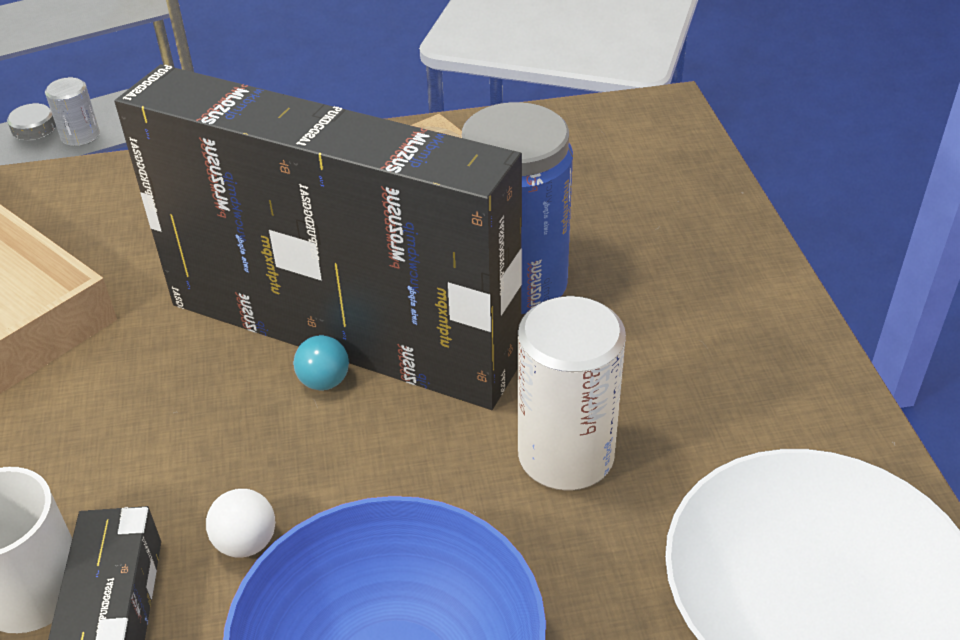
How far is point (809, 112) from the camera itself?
2.58 meters

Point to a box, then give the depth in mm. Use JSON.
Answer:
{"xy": [333, 228], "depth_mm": 742}

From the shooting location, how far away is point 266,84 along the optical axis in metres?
2.73

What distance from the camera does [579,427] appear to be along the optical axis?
694mm

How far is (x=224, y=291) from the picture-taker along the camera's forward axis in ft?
2.76

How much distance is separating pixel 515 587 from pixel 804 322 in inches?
13.79

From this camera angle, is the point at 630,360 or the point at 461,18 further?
the point at 461,18

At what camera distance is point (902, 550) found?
0.68m

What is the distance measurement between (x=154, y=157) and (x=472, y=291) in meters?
0.25

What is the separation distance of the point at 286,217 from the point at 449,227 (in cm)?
12.9

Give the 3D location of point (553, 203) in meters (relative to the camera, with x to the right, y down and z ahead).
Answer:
(0.053, -0.084, 0.799)

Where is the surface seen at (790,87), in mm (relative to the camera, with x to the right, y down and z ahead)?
(747, -559, 2661)

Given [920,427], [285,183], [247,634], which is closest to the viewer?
[247,634]

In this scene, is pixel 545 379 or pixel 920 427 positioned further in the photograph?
pixel 920 427

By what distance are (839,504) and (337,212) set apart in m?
0.38

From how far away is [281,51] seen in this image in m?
2.84

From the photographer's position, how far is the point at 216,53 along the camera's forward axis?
9.321 ft

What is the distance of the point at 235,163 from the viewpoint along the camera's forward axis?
74.3 centimetres
